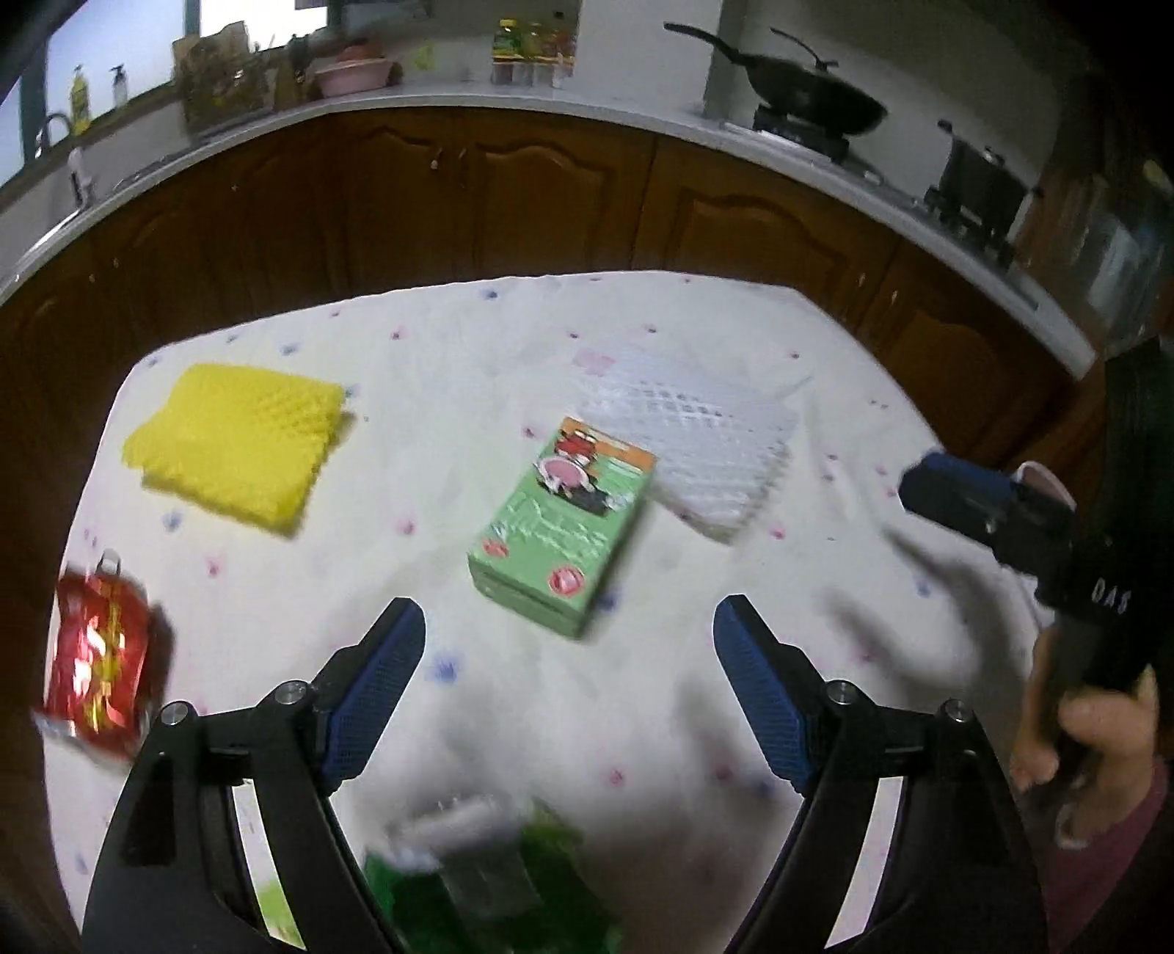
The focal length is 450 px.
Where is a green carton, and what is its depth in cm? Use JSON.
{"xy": [563, 525], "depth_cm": 18.0}
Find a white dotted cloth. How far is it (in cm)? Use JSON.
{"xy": [456, 351], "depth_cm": 28.1}
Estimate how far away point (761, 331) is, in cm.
33.5
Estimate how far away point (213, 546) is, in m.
0.18
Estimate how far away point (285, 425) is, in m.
0.21
